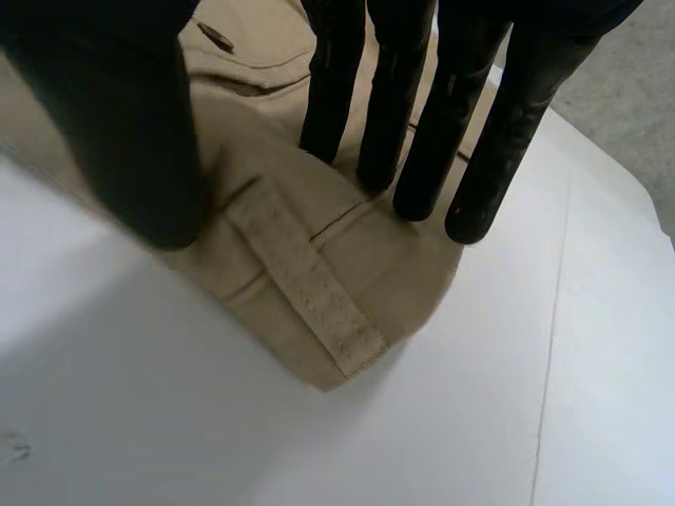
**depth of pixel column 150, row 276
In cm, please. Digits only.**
11.9

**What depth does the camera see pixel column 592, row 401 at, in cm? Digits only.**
18.6

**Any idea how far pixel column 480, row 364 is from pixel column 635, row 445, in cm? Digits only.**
8.7

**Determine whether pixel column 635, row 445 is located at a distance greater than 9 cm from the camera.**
Yes.

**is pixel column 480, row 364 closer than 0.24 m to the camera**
Yes.

